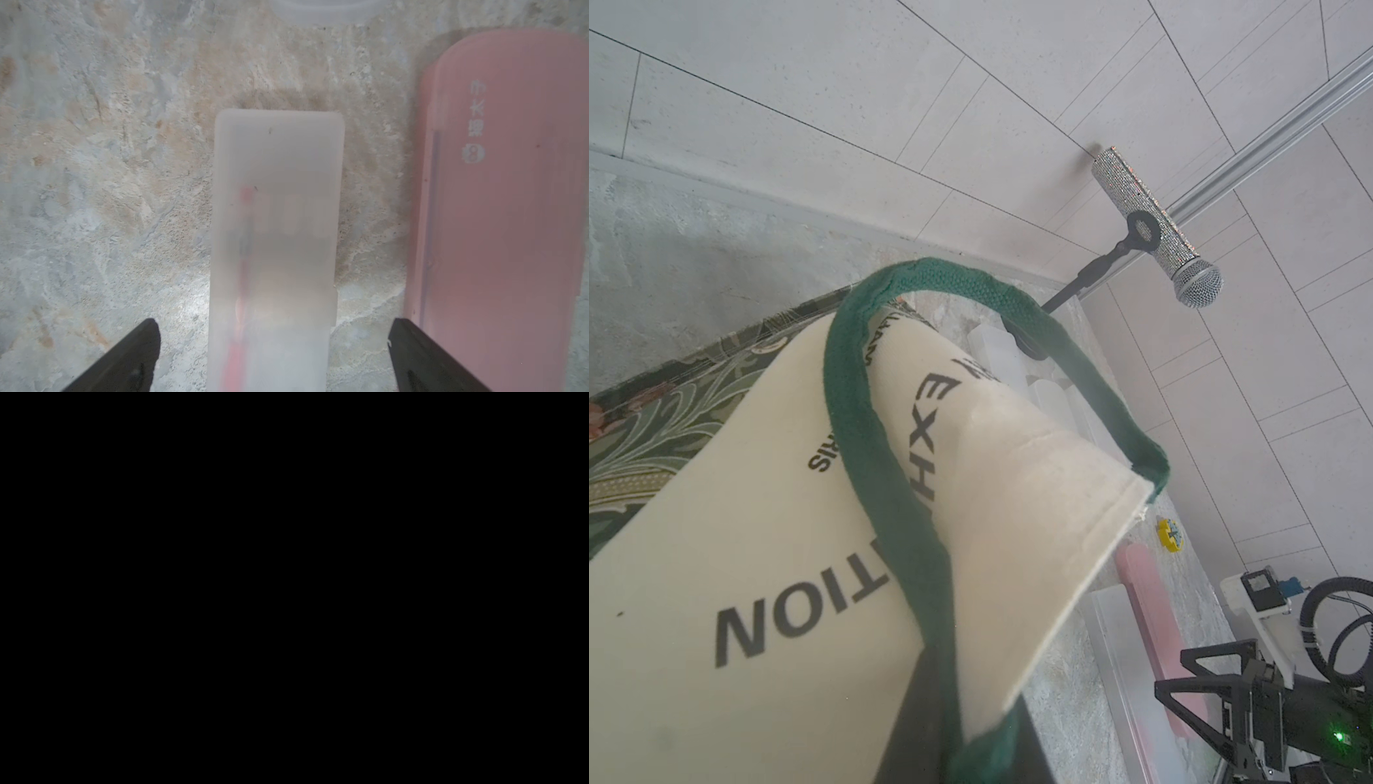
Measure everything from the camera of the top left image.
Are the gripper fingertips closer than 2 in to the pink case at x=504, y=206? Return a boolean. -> false
